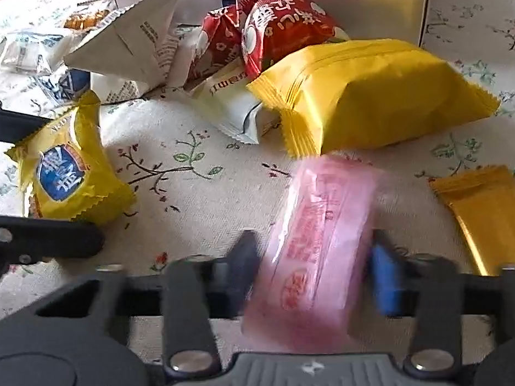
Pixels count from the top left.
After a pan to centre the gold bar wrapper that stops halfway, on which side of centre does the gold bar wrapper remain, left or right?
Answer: Right.
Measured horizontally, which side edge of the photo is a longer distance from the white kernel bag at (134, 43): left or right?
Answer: Right.
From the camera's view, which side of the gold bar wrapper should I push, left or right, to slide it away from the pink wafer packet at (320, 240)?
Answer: Left.
